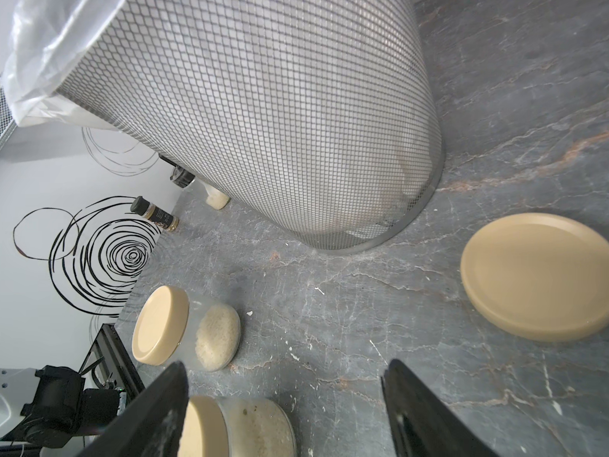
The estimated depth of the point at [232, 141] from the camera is 16.2 centimeters.
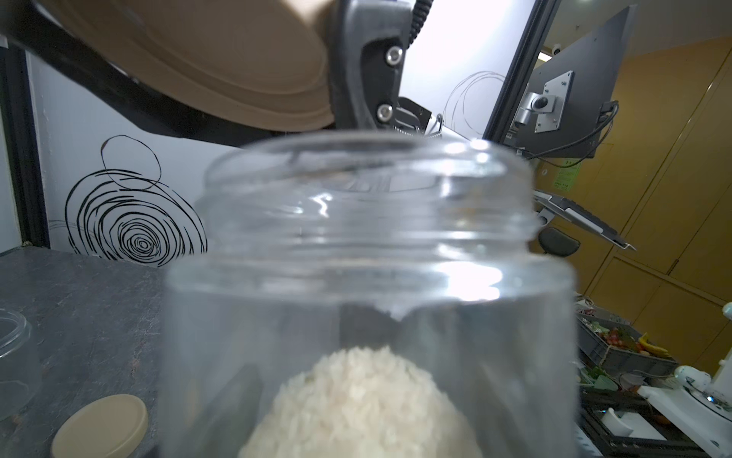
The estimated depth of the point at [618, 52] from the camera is 43.9 centimeters.
